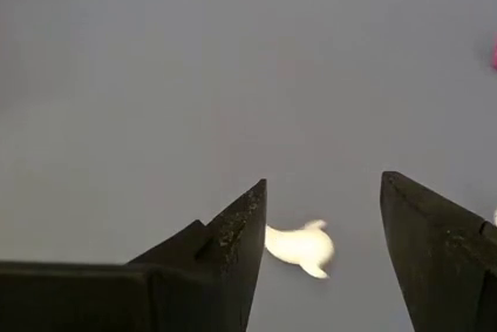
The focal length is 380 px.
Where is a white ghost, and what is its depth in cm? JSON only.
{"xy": [301, 248], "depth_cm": 14.7}
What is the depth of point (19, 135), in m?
0.190
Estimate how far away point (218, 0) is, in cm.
24.7
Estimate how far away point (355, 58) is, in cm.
21.9
